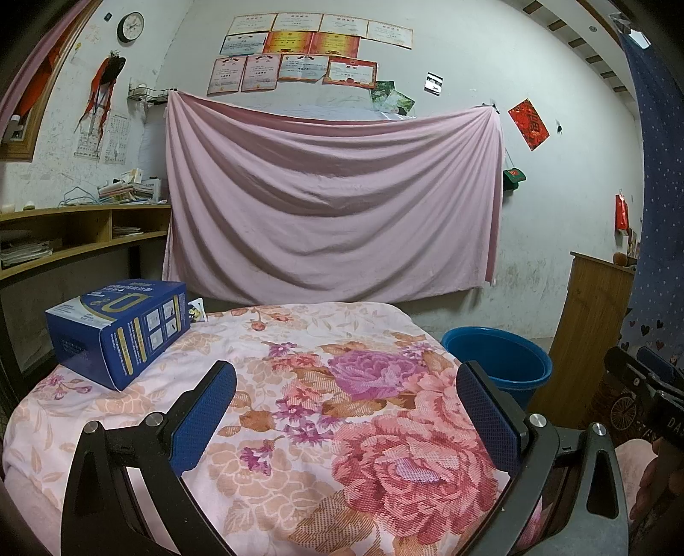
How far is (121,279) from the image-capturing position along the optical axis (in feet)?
3.49

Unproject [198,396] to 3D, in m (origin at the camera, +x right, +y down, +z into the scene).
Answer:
(-0.049, 0.036, 0.073)

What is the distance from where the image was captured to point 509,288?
4.833 ft

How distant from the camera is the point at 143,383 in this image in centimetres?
20.4

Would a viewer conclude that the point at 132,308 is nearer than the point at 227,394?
No

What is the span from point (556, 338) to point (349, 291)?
96.6 centimetres

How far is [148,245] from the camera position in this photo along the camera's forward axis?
1169 mm

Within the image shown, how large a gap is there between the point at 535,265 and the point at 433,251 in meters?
0.88

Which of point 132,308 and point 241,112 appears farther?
point 241,112

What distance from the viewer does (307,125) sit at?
1067 millimetres

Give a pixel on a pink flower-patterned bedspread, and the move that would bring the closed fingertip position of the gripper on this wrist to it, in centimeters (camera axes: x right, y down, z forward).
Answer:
(299, 385), offset (-4.4, 6.5, 12.5)

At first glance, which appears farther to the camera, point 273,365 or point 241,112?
point 241,112

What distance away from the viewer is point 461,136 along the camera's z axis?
3.832ft

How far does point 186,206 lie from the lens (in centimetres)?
104.2

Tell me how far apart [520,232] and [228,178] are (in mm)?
1722

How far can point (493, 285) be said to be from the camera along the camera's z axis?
4.767 ft

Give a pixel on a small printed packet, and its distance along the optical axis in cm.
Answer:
(197, 310), 38.9 cm

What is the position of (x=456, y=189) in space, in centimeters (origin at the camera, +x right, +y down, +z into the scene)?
(60.0, -52.4, 122.6)

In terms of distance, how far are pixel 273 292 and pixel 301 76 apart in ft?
3.78

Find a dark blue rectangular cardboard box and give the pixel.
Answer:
[118,327]
